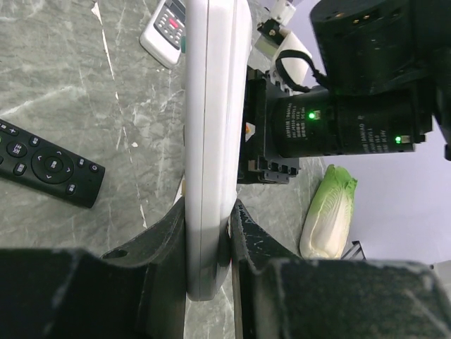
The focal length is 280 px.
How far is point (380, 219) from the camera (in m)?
0.711
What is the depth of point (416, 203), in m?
0.661
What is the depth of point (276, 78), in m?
0.250
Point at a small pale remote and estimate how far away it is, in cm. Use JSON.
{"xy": [160, 39], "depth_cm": 35.5}
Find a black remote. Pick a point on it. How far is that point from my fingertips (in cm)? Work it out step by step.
Where the fingertips would meet: at (213, 204), depth: about 14.9 cm
Black remote: at (33, 162), depth: about 19.9 cm
Ahead = object depth - fingertip depth = 19.9 - 14.9 = 5.0 cm
Right of the fingertips: about -13.4 cm
Down from the fingertips: about -2.4 cm
Straight-line distance = sqrt(ahead^2 + right^2 + down^2) = sqrt(5.0^2 + (-13.4)^2 + (-2.4)^2) = 14.5 cm
